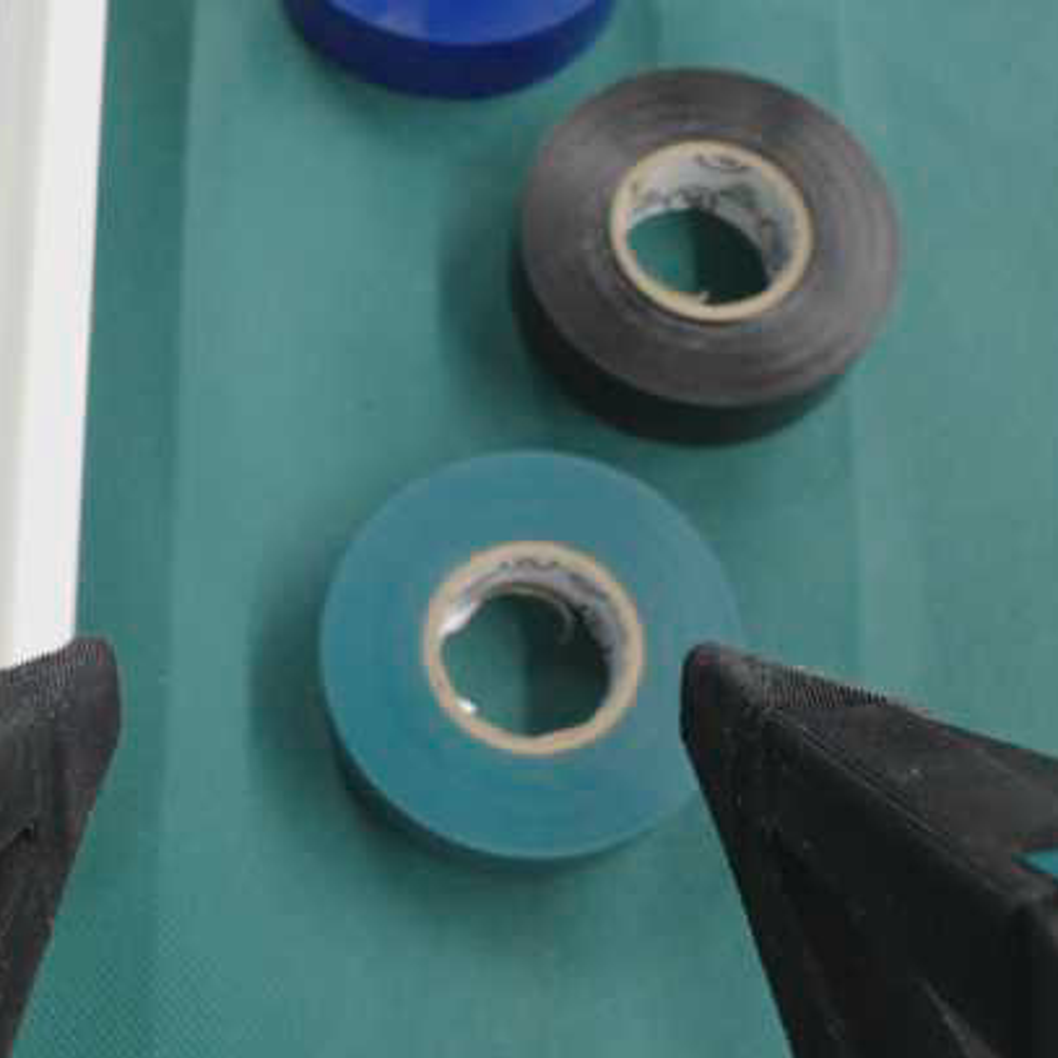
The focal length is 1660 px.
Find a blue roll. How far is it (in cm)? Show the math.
Pixel: (562, 531)
Edges: (467, 847), (579, 458)
Size in pixels = sqrt((579 - 467)^2 + (847 - 458)^2) = 405 px
Actual size: about 7.1 cm
Distance = focal length * actual size / size in pixels = 1660 * 7.1 / 405 = 29.1 cm
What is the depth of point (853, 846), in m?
0.117
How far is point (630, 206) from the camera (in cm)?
31.3
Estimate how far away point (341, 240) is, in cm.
31.9
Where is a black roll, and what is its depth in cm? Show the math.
Pixel: (674, 365)
Edges: (521, 230), (892, 283)
Size in pixels = sqrt((892 - 521)^2 + (283 - 230)^2) = 375 px
Actual size: about 6.8 cm
Distance = focal length * actual size / size in pixels = 1660 * 6.8 / 375 = 30.1 cm
